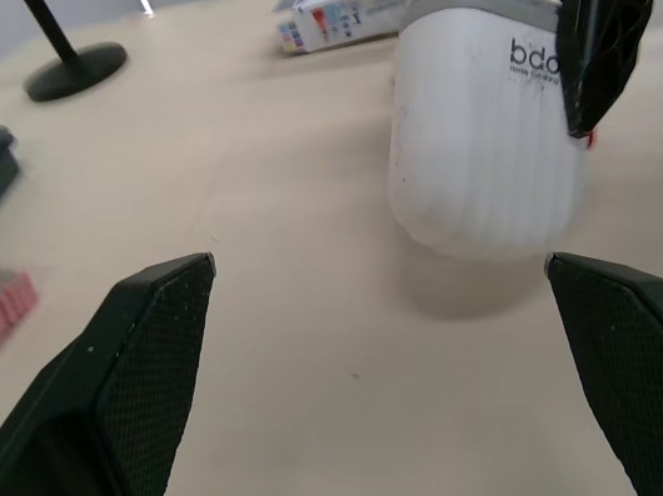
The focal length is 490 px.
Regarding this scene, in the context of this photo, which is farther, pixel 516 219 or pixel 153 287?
pixel 516 219

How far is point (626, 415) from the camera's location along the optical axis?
2.93 inches

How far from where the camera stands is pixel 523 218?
167 millimetres

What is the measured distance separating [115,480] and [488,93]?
149mm

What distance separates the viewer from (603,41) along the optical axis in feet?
0.505

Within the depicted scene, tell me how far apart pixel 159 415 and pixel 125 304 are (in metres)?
0.017

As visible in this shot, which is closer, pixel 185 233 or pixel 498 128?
pixel 498 128

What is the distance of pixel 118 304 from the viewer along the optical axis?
0.236 feet

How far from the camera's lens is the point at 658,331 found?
0.066 m

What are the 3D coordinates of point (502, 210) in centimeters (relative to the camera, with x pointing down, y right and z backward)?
(-1.3, 5.8, -16.5)

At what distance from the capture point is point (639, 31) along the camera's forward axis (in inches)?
6.04

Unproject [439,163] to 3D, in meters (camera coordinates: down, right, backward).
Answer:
(-0.028, 0.035, -0.160)

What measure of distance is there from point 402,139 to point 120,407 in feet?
0.441

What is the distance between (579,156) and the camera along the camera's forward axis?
169 mm

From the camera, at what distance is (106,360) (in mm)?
63

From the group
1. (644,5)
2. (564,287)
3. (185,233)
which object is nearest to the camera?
(564,287)
